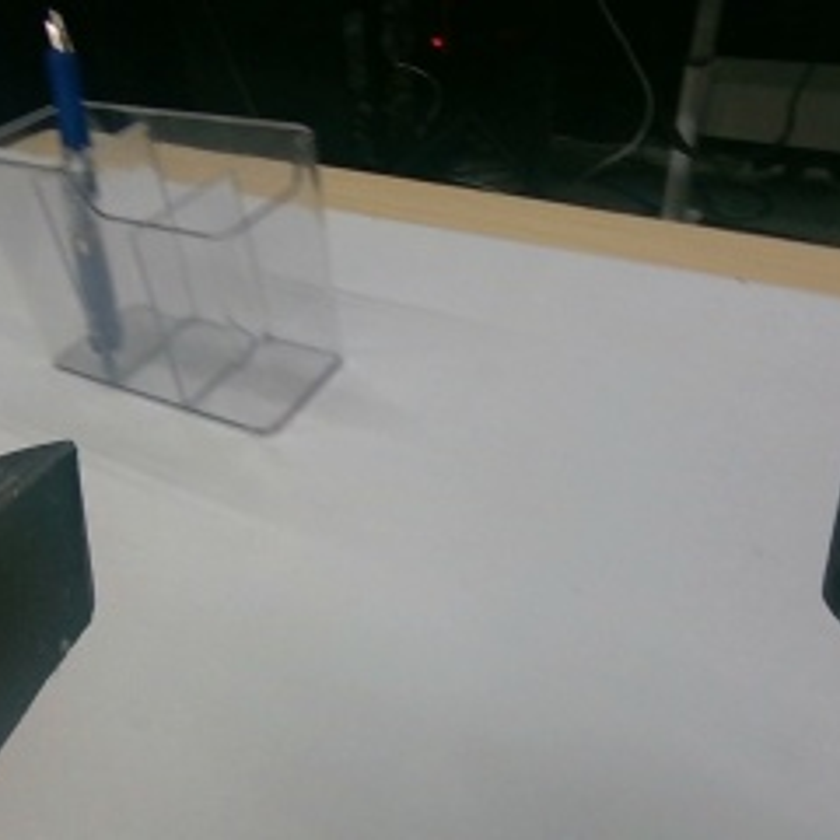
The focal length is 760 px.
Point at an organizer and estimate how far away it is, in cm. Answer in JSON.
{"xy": [166, 250], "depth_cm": 25.6}
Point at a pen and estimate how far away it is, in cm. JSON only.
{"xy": [92, 278], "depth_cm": 28.6}
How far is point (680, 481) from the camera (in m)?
0.264
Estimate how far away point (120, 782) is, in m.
0.197
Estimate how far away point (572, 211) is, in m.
0.472
